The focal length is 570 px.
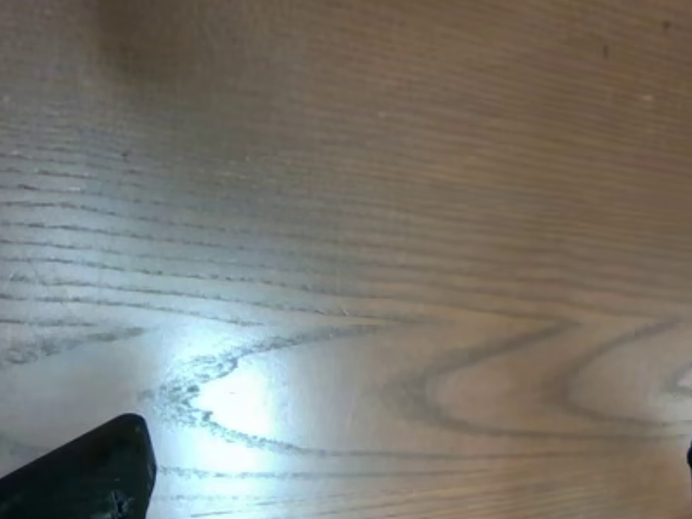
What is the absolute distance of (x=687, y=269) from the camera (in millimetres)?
323

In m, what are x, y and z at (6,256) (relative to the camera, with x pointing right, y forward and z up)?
(-0.122, 0.219, 0.001)

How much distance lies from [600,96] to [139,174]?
213mm

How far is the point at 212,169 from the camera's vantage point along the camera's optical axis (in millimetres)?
228

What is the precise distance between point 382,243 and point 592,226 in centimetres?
12.1

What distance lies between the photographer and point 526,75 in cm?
25.0

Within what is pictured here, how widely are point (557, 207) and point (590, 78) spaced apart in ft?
0.214

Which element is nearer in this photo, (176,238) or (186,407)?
(176,238)

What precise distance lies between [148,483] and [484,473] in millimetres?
274

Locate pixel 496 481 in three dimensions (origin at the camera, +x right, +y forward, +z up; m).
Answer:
(0.093, 0.338, -0.136)

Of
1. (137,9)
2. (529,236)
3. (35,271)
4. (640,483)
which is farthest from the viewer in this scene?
(640,483)

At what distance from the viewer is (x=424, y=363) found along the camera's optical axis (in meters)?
0.290

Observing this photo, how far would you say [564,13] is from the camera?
244 millimetres

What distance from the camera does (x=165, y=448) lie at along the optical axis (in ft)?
0.871

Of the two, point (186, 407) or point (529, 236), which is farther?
point (529, 236)

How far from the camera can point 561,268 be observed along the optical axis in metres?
0.294

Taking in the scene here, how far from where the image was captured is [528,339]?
30.5cm

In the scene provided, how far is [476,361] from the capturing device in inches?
11.80

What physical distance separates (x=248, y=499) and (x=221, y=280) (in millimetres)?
118

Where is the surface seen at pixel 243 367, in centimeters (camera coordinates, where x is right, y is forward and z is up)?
(-4.5, 26.2, -4.8)

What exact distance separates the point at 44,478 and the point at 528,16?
0.244 meters

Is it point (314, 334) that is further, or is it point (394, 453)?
point (394, 453)

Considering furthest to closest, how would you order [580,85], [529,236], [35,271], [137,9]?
1. [529,236]
2. [580,85]
3. [35,271]
4. [137,9]
